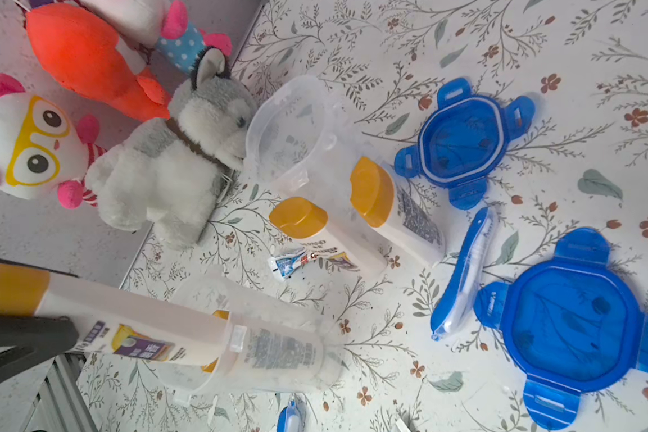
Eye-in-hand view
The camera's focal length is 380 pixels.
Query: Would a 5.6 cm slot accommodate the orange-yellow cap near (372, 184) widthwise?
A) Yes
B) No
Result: A)
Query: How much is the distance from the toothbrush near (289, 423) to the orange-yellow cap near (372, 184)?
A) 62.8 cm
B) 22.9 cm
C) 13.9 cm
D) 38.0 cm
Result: B)
